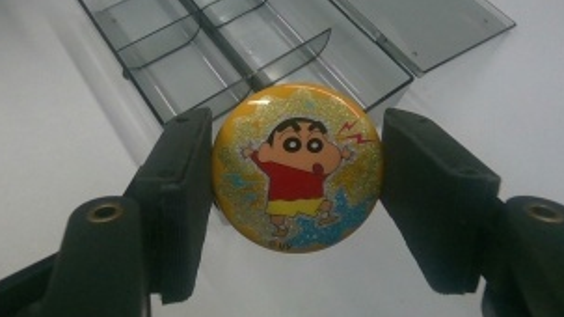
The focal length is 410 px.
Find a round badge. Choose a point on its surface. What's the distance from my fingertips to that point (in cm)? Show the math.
Where the fingertips would meet: at (284, 137), depth ≈ 11.2 cm
Round badge: at (298, 165), depth ≈ 8.8 cm
Ahead = object depth − fingertip depth = 8.8 − 11.2 = -2.4 cm
Right of the fingertips ≈ 0.1 cm
Down from the fingertips ≈ 0.5 cm
Total distance = √(ahead² + right² + down²) = √((-2.4)² + 0.1² + 0.5²) = 2.5 cm
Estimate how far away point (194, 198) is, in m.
0.07
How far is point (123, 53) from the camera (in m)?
0.24
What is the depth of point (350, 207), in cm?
8.9
